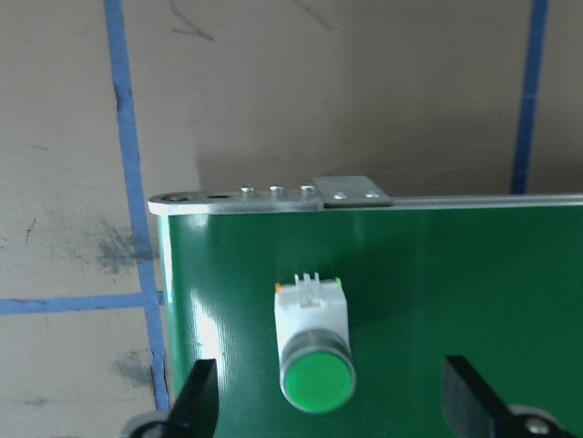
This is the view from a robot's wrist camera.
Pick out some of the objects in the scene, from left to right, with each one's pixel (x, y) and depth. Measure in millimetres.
1. green push button: [317, 381]; 178 mm
2. green conveyor belt: [501, 289]; 215 mm

